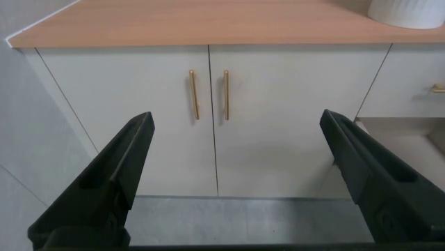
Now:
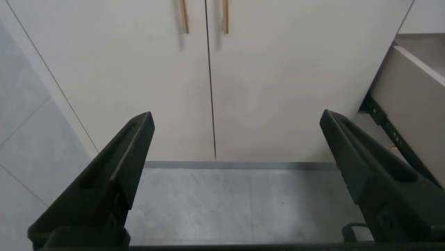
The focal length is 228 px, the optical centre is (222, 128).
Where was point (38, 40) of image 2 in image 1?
[82, 119]
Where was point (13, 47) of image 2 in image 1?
[63, 125]
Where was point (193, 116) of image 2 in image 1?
[200, 166]
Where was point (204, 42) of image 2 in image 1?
[209, 121]
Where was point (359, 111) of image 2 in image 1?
[334, 163]
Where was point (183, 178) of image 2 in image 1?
[190, 207]
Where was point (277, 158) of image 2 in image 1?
[269, 194]
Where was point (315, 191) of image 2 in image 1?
[301, 220]
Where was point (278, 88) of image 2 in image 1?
[268, 149]
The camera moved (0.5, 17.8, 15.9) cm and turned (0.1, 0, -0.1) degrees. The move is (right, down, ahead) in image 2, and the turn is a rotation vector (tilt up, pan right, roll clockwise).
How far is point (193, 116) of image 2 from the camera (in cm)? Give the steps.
Match in image 1: (200, 166)
Lens distortion: small
With the camera's turn undone = (200, 166) rotated by (-0.1, 0, 0.1) degrees = (200, 166)
Parallax in y = 166 - 116 = 50 px
Pixels from centre = 166 - 128 = 38 px
Depth = (focal length × move down - pixels from centre × move ahead) / parallax = (228 × 17.8 - 38 × 15.9) / 50 = (4058.4 - 604.2) / 50 = 3454.2 / 50 = 69.1 cm
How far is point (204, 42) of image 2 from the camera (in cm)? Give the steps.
Match in image 1: (209, 121)
Lens distortion: small
With the camera's turn undone = (209, 121) rotated by (-0.1, 0, 0.1) degrees = (209, 121)
Parallax in y = 121 - 42 = 79 px
Pixels from centre = 121 - 128 = -7 px
Depth = (focal length × move down - pixels from centre × move ahead) / parallax = (228 × 17.8 - (-7) × 15.9) / 79 = (4058.4 - (-111.3)) / 79 = 4169.7 / 79 = 52.8 cm
